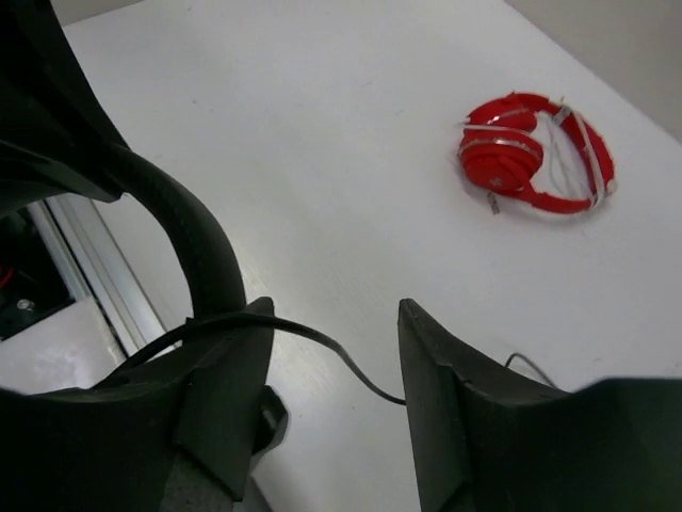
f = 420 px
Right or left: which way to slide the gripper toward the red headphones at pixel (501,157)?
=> right
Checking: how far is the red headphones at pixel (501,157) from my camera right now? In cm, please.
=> 45.2 centimetres
